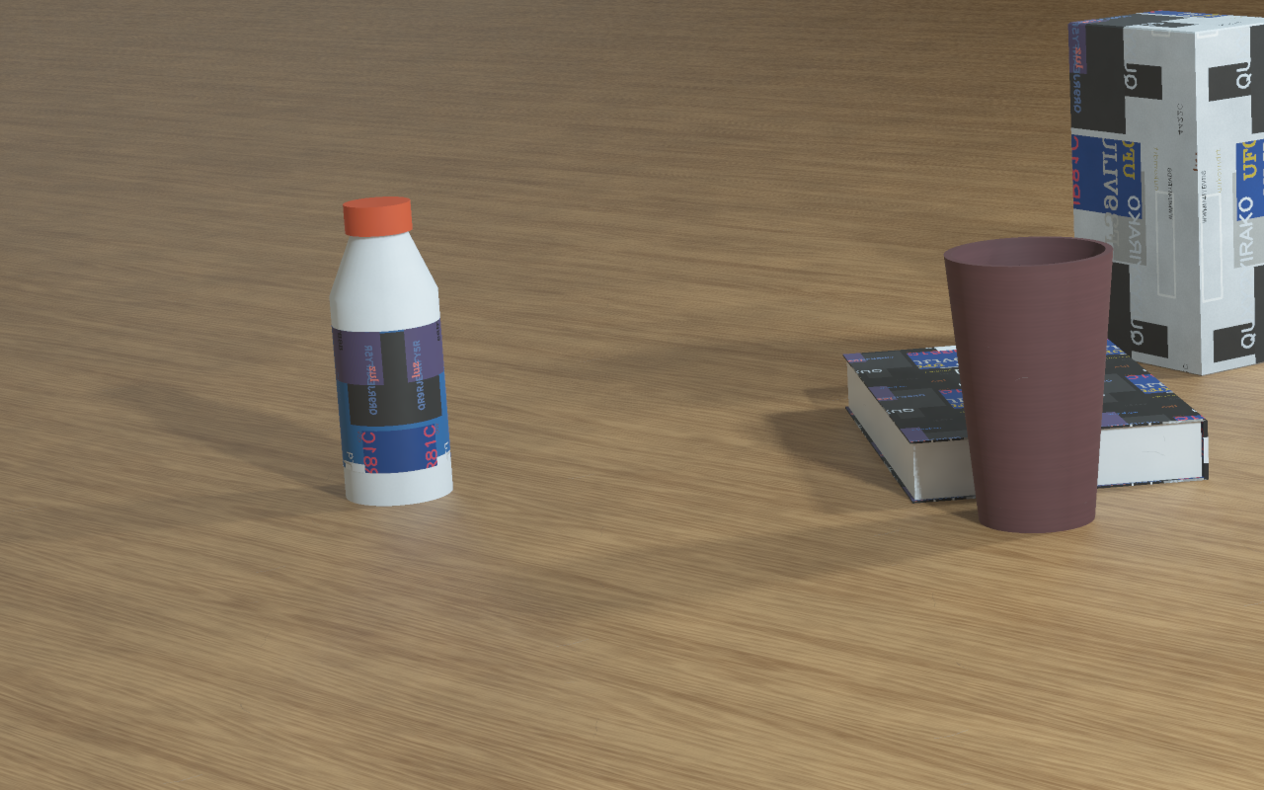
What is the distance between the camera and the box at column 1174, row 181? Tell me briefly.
It's roughly 4.9 feet from the lens.

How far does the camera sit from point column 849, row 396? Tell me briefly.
Close to 4.9 feet.

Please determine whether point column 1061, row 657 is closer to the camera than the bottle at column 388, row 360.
Yep.

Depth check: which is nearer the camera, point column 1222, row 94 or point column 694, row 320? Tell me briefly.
The closer one is point column 1222, row 94.

